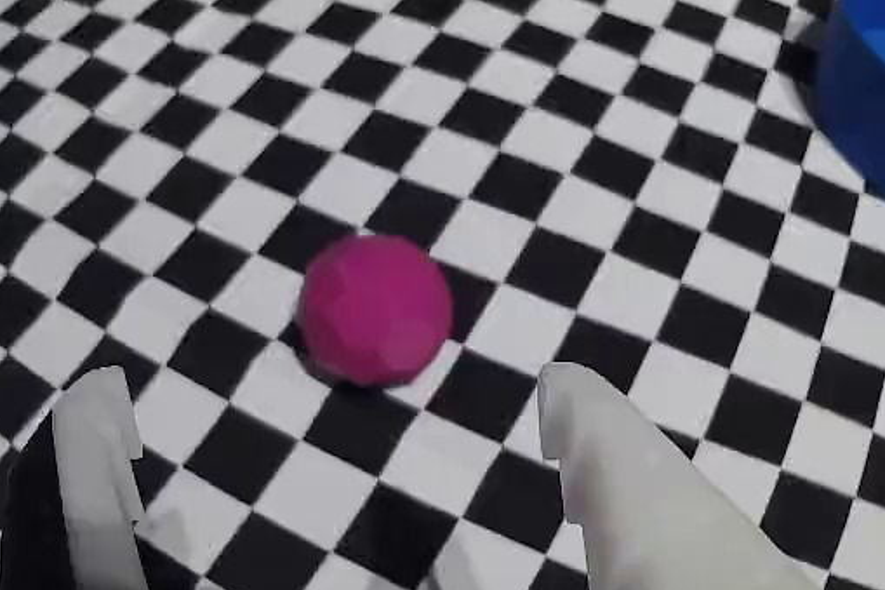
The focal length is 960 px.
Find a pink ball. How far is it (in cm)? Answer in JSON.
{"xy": [376, 308], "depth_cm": 19.7}
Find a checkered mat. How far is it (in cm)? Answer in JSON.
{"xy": [529, 79], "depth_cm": 28.7}
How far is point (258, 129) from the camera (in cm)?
27.4
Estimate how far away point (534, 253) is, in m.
0.24
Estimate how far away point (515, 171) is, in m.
0.26
